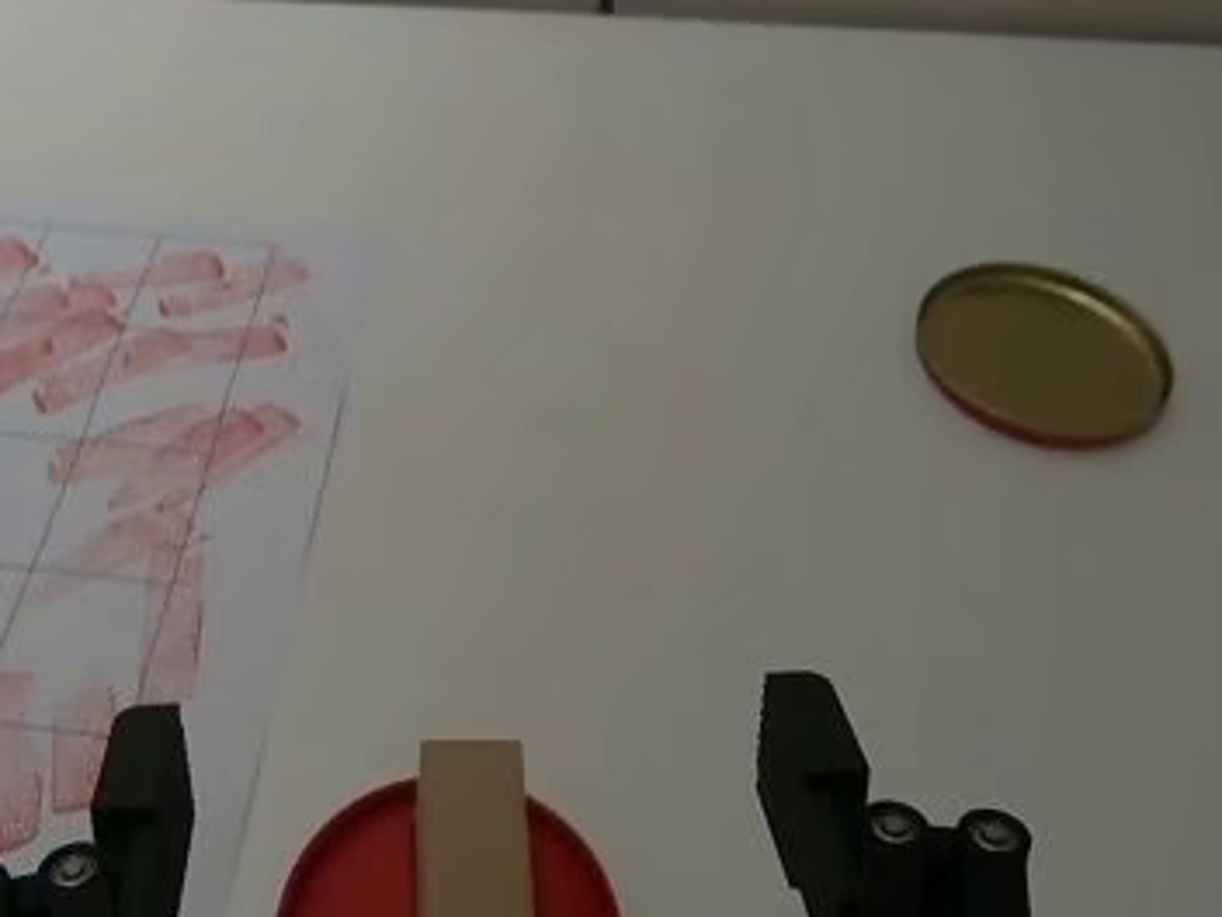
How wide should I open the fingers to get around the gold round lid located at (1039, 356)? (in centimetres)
I'd say 6.6 centimetres.

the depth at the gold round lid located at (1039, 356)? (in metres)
It's about 0.362 metres away.

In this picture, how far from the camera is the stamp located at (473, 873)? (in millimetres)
About 226 millimetres from the camera.

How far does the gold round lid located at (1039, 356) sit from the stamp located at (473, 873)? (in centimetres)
Close to 22.4 centimetres.

